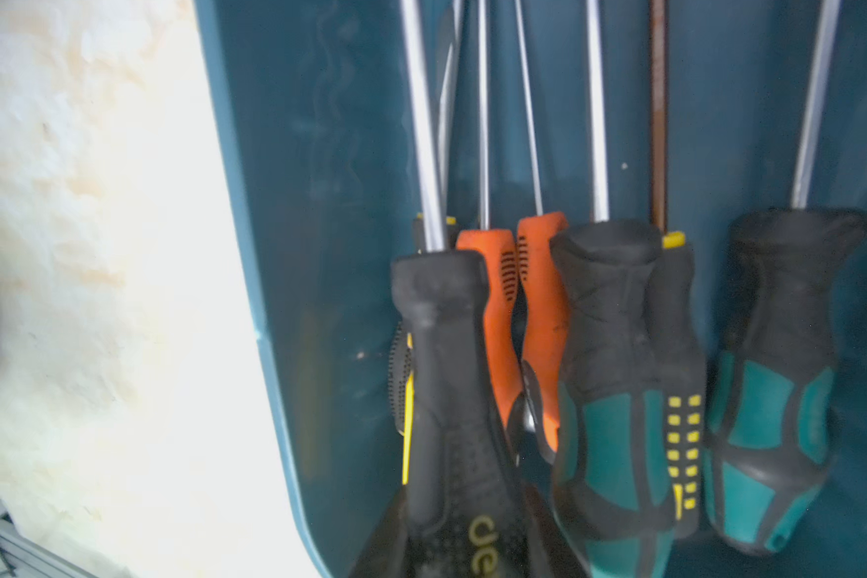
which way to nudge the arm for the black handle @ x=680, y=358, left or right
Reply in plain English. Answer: The answer is right.
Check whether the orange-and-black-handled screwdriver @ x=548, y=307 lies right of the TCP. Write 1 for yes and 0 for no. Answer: 1
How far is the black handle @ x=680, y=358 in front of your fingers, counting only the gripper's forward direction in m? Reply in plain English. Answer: Looks like 0.016 m.
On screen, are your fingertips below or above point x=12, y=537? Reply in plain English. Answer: In the image, the fingertips are above point x=12, y=537.
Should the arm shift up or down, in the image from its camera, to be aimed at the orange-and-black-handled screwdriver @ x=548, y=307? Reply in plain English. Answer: Looks like up.
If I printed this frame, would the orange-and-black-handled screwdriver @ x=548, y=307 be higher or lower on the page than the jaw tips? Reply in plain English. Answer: The orange-and-black-handled screwdriver @ x=548, y=307 is higher in the frame.
